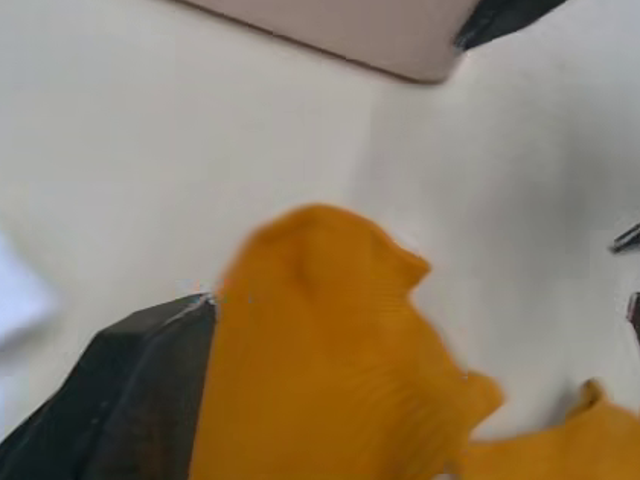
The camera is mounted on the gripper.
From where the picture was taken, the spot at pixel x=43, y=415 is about 6.5 centimeters away.
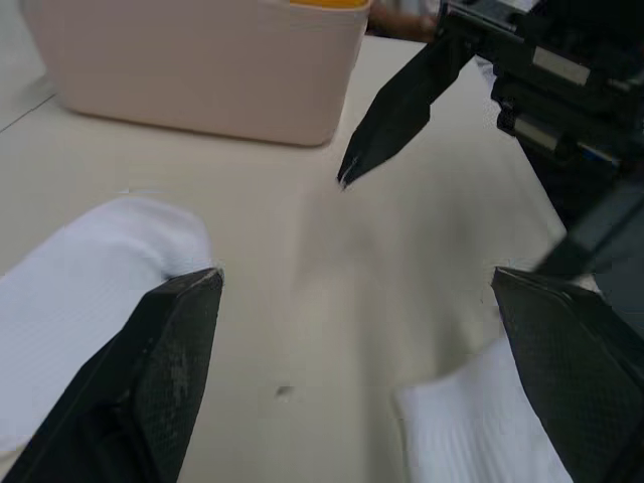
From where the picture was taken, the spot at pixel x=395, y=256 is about 22.7 centimeters away.
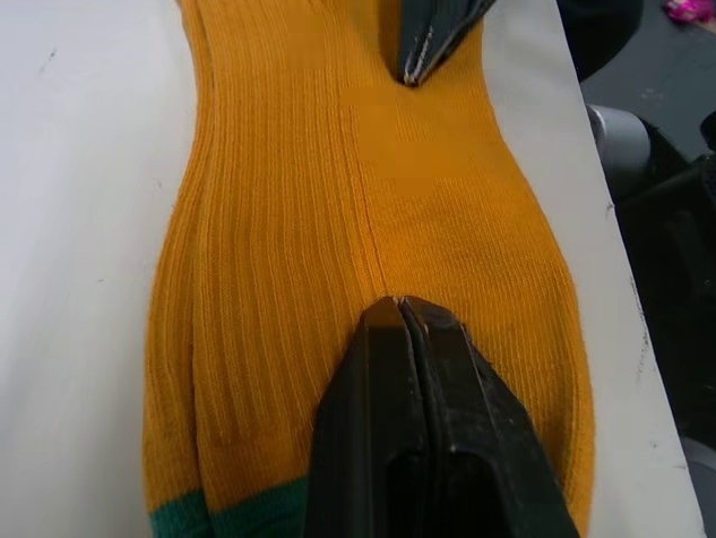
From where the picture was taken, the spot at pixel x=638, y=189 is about 29.7 centimeters away.
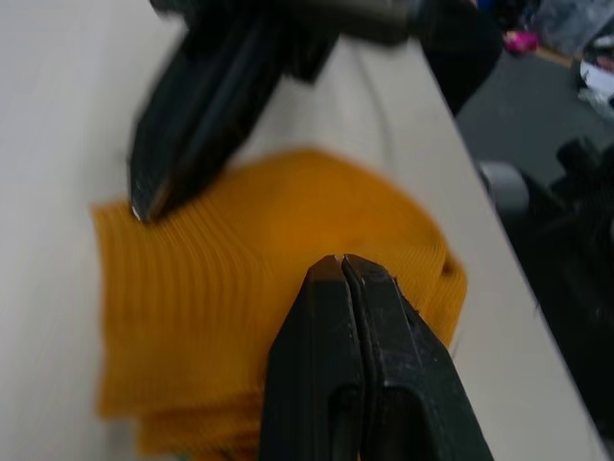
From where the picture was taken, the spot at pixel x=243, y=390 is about 8.2 centimeters away.
